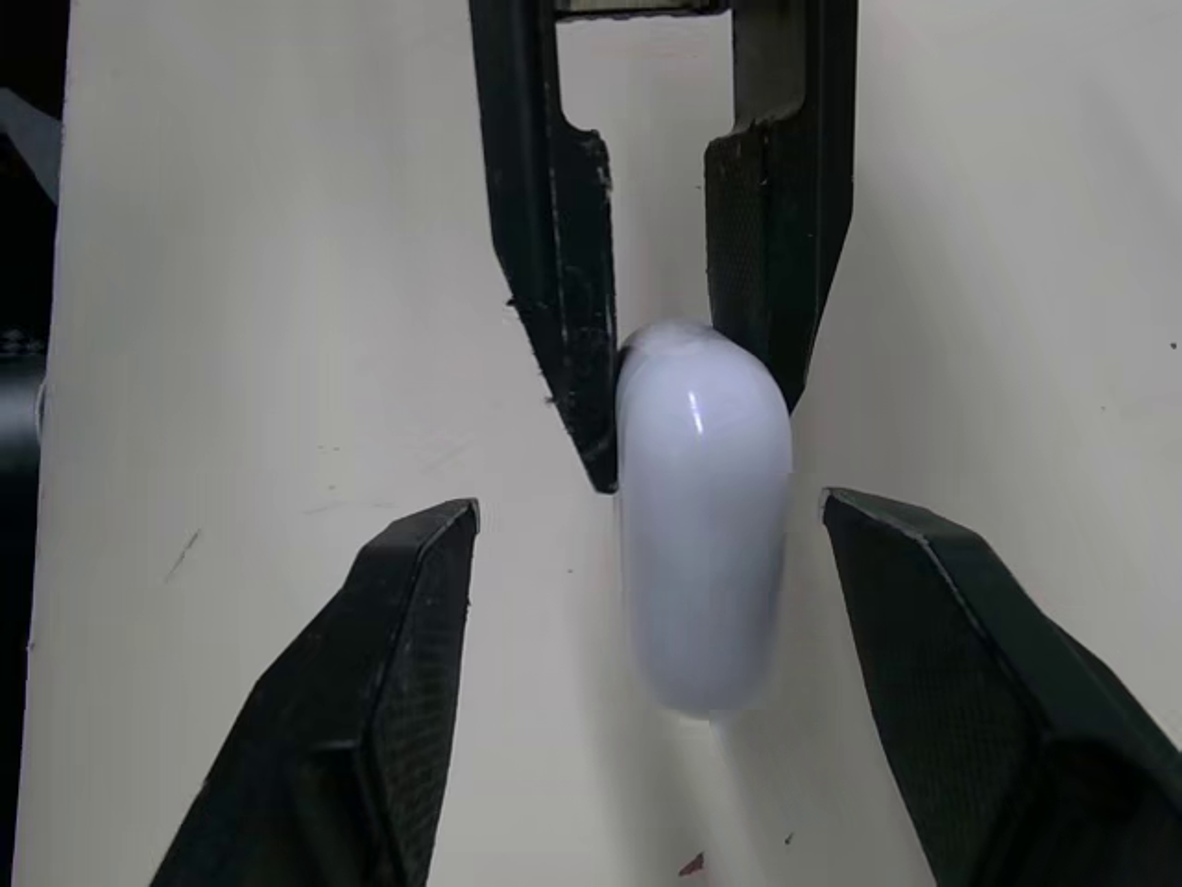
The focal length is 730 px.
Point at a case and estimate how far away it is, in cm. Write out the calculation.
Position in the image: (704, 538)
Endpoints: (619, 519), (787, 519)
Span in pixels = 787 − 619 = 168 px
True span ≈ 2.1 cm
Depth = focal length × true span ÷ span in pixels = 730 × 2.1 ÷ 168 = 9.1 cm
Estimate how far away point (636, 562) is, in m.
0.092
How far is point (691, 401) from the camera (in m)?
0.085
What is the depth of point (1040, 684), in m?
0.060
